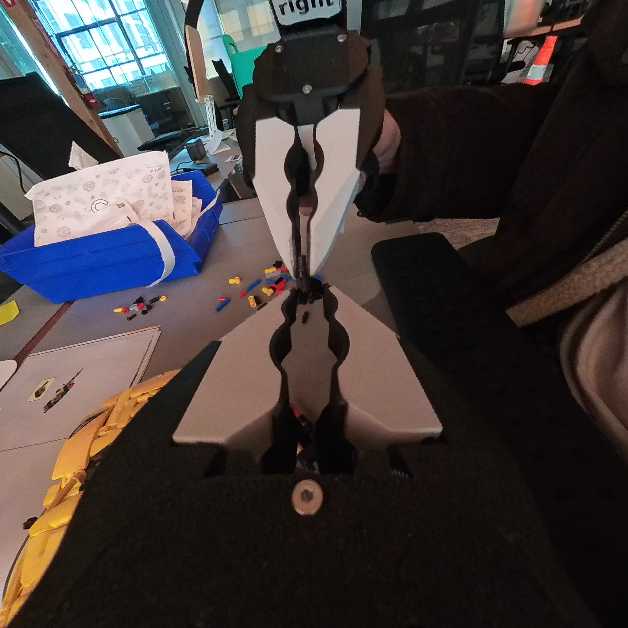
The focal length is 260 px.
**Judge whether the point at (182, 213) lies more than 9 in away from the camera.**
Yes.

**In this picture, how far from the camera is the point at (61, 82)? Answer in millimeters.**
The distance from the camera to the point at (61, 82) is 2924 mm.

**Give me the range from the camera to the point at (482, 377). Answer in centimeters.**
From the lens, the point at (482, 377) is about 20.7 cm away.

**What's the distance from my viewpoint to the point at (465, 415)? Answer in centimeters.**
The camera sees the point at (465, 415) at a depth of 6.9 cm.

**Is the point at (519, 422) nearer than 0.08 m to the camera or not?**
No.

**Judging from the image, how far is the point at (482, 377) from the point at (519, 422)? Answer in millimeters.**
The real-world distance between the point at (482, 377) and the point at (519, 422) is approximately 37 mm.

